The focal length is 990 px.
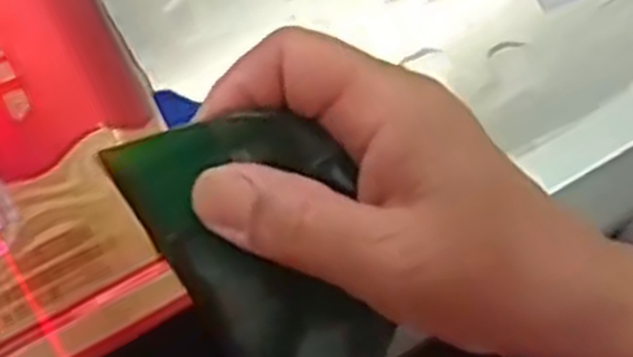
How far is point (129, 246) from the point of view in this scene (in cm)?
26.6

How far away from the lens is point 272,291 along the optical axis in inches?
10.80

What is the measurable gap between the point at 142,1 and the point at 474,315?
0.701 ft

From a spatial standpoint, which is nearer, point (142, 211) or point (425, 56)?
point (142, 211)

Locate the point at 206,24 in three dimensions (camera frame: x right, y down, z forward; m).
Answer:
(-0.045, -0.064, 0.408)

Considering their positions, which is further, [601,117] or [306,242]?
[601,117]

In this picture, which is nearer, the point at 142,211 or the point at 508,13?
the point at 142,211

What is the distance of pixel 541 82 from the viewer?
0.408 m

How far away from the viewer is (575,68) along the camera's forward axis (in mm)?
410

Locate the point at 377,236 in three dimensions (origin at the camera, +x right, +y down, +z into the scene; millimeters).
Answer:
(16, 15, 256)

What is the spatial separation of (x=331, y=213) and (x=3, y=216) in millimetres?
86

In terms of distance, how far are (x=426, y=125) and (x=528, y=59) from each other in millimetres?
158

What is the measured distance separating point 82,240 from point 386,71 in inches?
3.67

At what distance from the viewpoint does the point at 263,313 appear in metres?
0.275

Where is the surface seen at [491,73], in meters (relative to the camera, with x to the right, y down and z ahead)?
(0.071, -0.043, 0.406)

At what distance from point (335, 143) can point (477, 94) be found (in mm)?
141

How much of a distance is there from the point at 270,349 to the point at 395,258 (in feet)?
0.156

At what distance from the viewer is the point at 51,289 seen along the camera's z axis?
258 millimetres

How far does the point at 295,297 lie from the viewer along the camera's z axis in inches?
10.88

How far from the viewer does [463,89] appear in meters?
0.404

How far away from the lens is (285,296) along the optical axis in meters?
0.276
